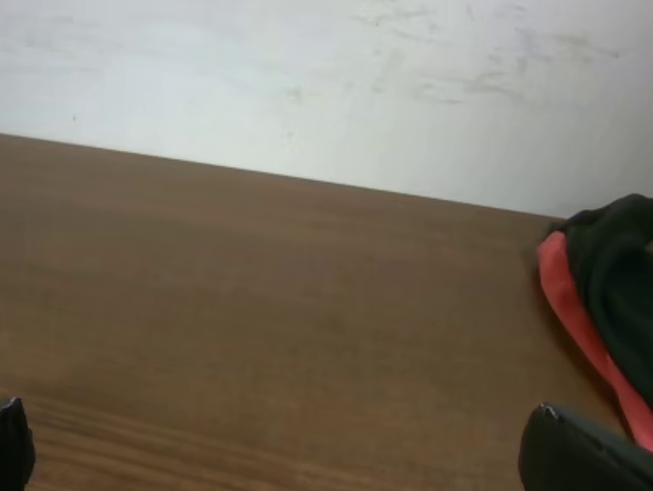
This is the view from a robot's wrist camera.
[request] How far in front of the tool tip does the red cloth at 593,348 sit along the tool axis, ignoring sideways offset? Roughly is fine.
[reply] 243 millimeters.
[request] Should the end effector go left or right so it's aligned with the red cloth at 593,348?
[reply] Right.
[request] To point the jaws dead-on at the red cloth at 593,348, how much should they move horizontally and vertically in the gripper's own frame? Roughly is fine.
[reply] 230 millimeters right, 164 millimeters down.
